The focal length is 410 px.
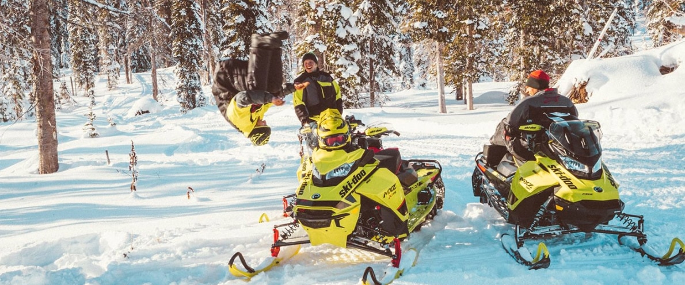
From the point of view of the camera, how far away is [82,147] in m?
13.9

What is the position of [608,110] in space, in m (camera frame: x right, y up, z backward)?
(7.16, 0.86, -10.95)

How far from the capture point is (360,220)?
3.95 meters

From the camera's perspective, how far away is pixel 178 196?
7043 mm

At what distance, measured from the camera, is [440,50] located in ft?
71.1

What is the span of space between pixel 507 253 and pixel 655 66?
43.4 ft

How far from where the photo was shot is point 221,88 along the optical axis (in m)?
4.00

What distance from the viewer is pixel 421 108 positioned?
2538cm

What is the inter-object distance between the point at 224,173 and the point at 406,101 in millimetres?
23842

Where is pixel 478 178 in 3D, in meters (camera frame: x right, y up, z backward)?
(1.88, -0.51, -5.62)

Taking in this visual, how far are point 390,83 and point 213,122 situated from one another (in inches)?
1181

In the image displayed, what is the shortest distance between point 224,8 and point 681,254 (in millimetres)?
22920

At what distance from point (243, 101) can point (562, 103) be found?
3.35m

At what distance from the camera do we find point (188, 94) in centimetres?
2953

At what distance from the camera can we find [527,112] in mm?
4469

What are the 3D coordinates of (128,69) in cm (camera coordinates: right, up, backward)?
(-2833, 972, -5381)

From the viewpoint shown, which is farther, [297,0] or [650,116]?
[297,0]

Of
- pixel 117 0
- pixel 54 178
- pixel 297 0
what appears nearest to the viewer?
pixel 54 178

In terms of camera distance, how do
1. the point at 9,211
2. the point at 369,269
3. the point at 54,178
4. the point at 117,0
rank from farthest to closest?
the point at 117,0 > the point at 54,178 > the point at 9,211 > the point at 369,269

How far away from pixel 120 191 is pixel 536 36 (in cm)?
2084

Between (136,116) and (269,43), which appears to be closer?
(269,43)

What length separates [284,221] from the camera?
5188 millimetres
